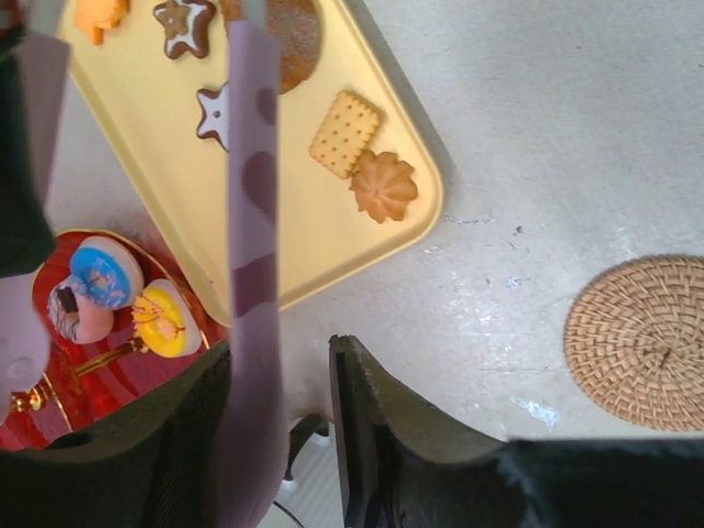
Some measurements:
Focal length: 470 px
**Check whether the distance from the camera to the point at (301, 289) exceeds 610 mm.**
No.

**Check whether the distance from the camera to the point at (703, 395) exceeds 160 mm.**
Yes.

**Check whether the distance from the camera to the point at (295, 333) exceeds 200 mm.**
Yes.

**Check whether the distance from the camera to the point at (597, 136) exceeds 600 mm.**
No.

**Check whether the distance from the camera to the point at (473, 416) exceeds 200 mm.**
Yes.

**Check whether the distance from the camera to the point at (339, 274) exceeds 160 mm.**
Yes.

